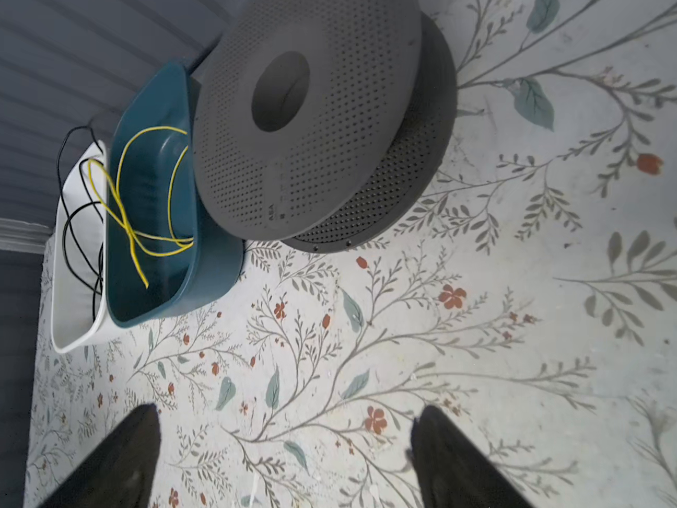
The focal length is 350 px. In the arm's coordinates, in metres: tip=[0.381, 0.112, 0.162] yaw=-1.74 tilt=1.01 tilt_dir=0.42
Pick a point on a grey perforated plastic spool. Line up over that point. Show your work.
Grey perforated plastic spool: at (334, 8)
Where the gripper would land: (455, 381)
Offset right in the picture: about -0.021 m
Offset up in the picture: about 0.211 m
Picture right, in the arm's axes = (cos(yaw), sin(yaw)) = (cos(-1.74), sin(-1.74)) = (-0.168, -0.986)
Picture up, in the arm's axes = (-sin(yaw), cos(yaw)) = (0.986, -0.168)
Move = offset right * picture right + offset up * picture up = -0.021 * (-0.168, -0.986) + 0.211 * (0.986, -0.168) = (0.212, -0.015) m
New position = tip + move = (0.381, 0.112) + (0.212, -0.015) = (0.593, 0.097) m
Length of the move = sqrt(0.212^2 + (-0.015)^2) = 0.213 m
Lined up to begin with (within 0.02 m)? 0.213 >= 0.02, so no
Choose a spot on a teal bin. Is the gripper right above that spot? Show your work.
Teal bin: at (195, 276)
Where the gripper would land: (455, 381)
Offset right in the picture: about -0.169 m
Offset up in the picture: about 0.069 m
Picture right, in the arm's axes = (cos(yaw), sin(yaw)) = (cos(-1.74), sin(-1.74)) = (-0.168, -0.986)
Picture up, in the arm's axes = (-sin(yaw), cos(yaw)) = (0.986, -0.168)
Move = offset right * picture right + offset up * picture up = -0.169 * (-0.168, -0.986) + 0.069 * (0.986, -0.168) = (0.096, 0.155) m
New position = tip + move = (0.381, 0.112) + (0.096, 0.155) = (0.477, 0.267) m
Length of the move = sqrt(0.096^2 + 0.155^2) = 0.182 m
Lined up (within 0.02 m)? 0.182 >= 0.02, so no
